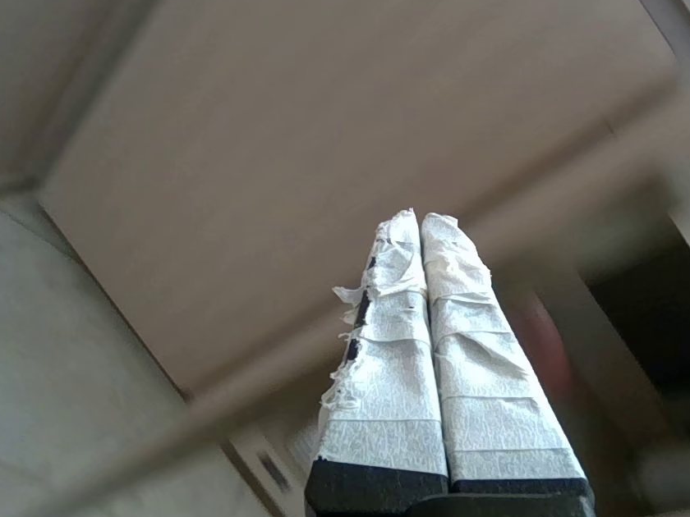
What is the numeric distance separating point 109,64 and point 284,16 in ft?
0.89

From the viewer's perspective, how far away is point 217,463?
3.080ft

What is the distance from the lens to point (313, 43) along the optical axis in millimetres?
547

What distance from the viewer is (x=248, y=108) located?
0.62 m

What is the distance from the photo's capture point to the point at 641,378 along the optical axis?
0.92m

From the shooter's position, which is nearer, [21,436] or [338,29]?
[338,29]

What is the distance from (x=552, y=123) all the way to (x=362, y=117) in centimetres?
18.9

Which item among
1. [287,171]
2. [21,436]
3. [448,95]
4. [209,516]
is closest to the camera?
[448,95]

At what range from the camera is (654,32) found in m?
0.41

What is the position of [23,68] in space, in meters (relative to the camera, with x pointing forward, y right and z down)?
(0.660, -0.383, -0.227)

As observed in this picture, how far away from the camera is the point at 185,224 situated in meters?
0.75

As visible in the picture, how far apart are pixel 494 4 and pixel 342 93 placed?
6.76 inches

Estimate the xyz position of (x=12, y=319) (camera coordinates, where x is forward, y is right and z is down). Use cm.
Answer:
(82.6, -49.7, 9.2)

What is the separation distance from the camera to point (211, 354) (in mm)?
835

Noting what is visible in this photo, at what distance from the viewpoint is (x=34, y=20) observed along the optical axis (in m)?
0.60

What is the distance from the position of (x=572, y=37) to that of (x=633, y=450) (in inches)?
32.68

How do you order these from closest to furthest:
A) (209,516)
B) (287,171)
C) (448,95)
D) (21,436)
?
(448,95) → (287,171) → (21,436) → (209,516)

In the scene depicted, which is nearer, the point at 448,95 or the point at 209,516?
the point at 448,95

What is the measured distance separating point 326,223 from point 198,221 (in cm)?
20.2

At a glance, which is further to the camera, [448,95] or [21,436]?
[21,436]

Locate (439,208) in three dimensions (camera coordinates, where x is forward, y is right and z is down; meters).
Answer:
(0.553, 0.098, -0.052)

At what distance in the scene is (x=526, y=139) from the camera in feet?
1.58

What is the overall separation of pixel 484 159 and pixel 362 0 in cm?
18.9
